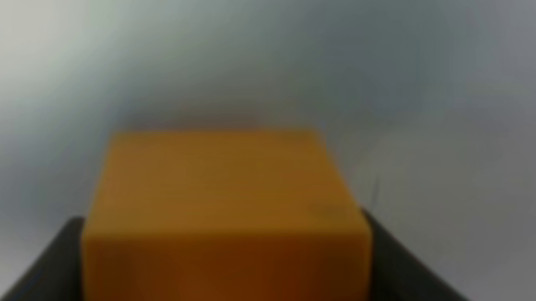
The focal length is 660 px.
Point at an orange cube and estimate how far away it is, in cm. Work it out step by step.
Pixel: (224, 237)
Endpoints: (83, 236), (370, 236)
Size in pixels = 370 - 83 = 287 px
Physical size ≈ 4.3 cm
Distance from the camera = focal length * physical size / size in pixels = 660 * 4.3 / 287 = 9.9 cm
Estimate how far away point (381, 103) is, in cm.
13.7
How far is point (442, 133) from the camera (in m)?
0.139
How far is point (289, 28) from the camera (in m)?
0.132
